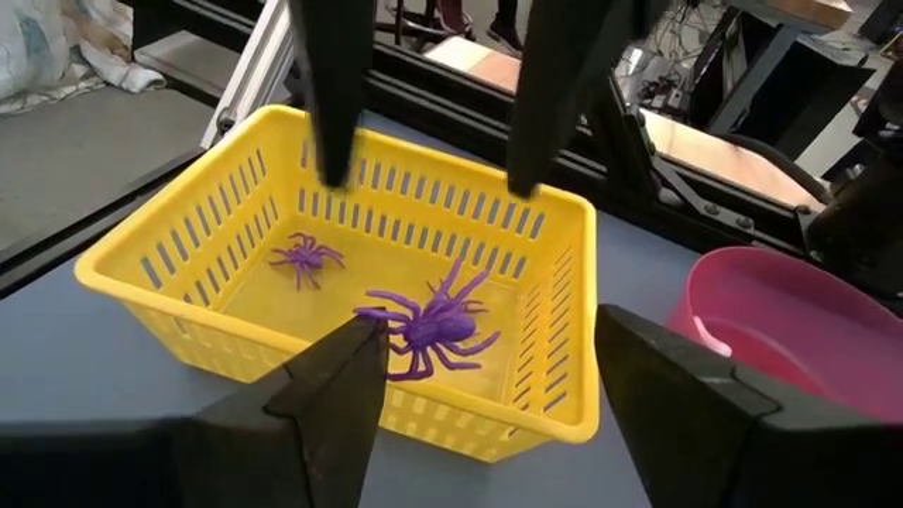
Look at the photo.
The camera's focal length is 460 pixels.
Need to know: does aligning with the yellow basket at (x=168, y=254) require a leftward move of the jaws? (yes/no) yes
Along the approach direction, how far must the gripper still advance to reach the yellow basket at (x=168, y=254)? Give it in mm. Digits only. 53
